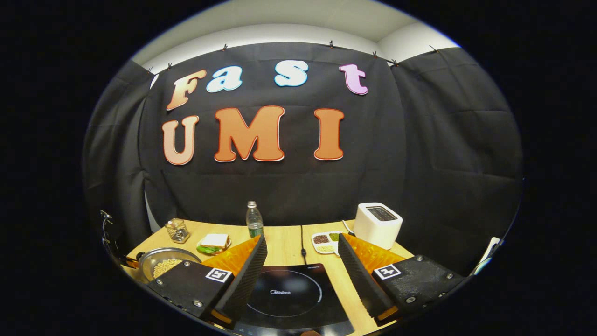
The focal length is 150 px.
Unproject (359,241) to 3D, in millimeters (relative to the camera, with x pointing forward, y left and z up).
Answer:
(115, -57, -74)

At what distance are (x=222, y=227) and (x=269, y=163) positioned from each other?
46.9 centimetres

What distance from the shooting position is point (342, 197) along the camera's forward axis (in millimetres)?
802

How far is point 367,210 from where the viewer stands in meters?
0.504

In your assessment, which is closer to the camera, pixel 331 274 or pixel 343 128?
pixel 331 274

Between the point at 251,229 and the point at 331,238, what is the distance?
0.320 meters

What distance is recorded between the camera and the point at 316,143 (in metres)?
0.745

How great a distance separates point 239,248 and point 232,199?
0.709 metres

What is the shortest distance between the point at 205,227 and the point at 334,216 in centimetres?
73.2

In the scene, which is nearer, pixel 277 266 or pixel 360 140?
pixel 277 266

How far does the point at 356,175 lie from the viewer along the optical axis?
0.791 meters

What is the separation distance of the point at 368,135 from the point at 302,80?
20.06 inches

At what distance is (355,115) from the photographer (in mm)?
744

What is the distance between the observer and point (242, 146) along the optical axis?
0.686m

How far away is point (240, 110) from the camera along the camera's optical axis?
2.140 feet

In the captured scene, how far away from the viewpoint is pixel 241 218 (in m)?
0.770

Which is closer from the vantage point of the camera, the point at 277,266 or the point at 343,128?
the point at 277,266

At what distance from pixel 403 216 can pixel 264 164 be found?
963 mm

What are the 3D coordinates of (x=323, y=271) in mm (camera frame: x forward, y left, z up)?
(320, -70, -317)

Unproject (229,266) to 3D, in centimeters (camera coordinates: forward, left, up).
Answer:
(7.6, 5.0, -7.7)

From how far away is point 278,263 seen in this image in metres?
0.417
